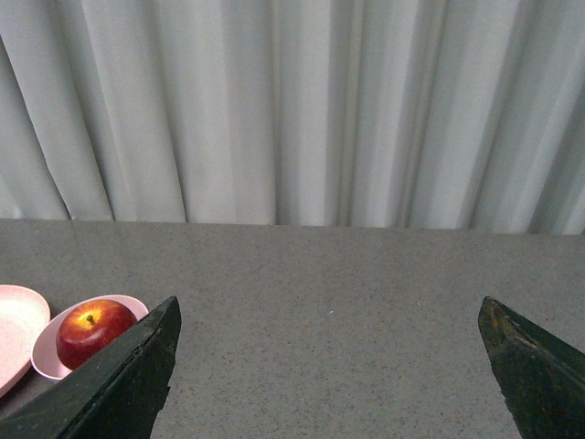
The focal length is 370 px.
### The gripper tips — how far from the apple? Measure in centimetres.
about 35.3cm

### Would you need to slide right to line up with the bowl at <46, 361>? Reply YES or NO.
NO

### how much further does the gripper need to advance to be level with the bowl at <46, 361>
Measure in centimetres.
about 19.0cm

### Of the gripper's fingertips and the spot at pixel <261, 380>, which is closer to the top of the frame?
the gripper's fingertips

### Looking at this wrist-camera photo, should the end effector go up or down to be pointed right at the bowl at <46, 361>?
down

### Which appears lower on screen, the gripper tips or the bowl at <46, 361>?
the bowl at <46, 361>

